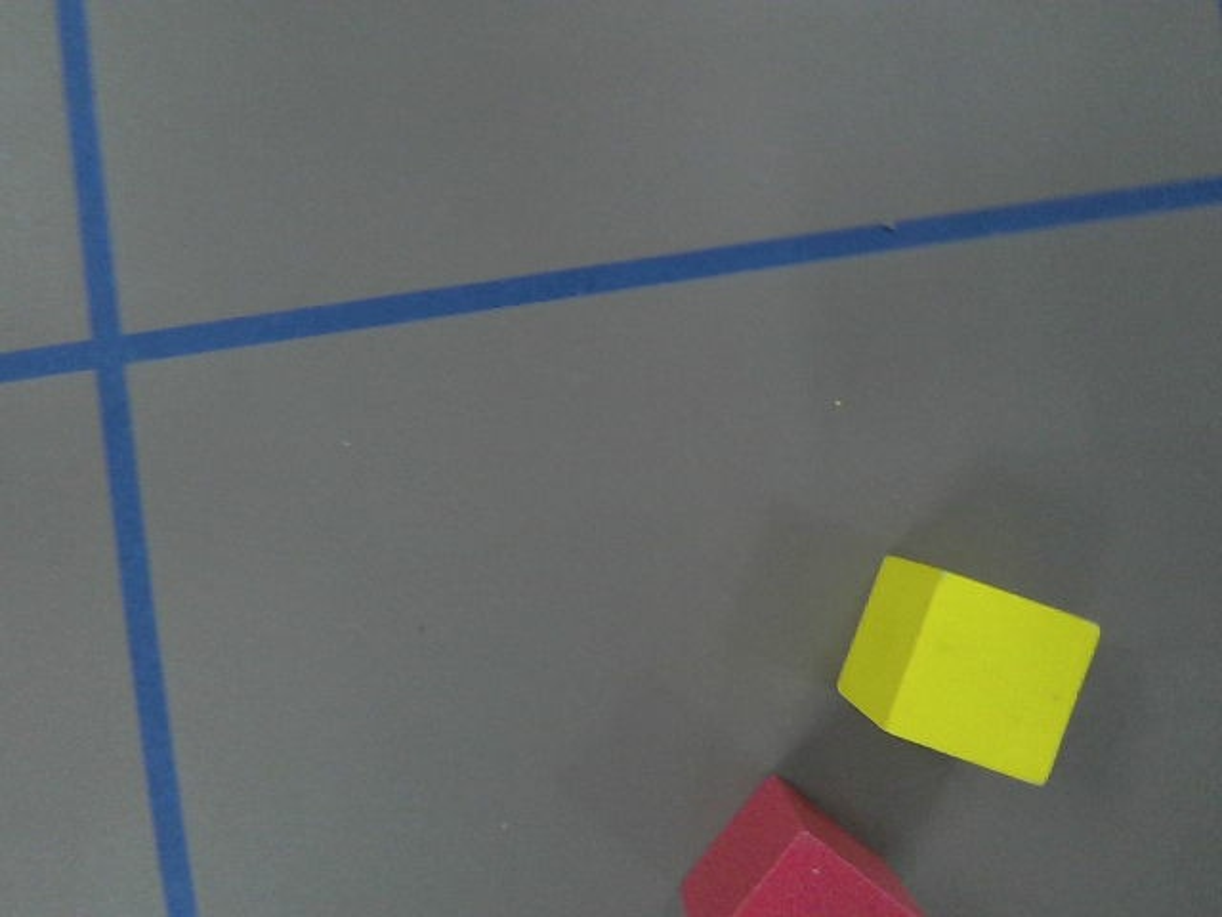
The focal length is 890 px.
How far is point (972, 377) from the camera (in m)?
0.307
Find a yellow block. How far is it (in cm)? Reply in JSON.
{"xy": [969, 669], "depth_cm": 25.3}
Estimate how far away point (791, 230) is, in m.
0.306
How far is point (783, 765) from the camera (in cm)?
30.3
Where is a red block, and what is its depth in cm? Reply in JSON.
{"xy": [783, 860], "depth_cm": 25.5}
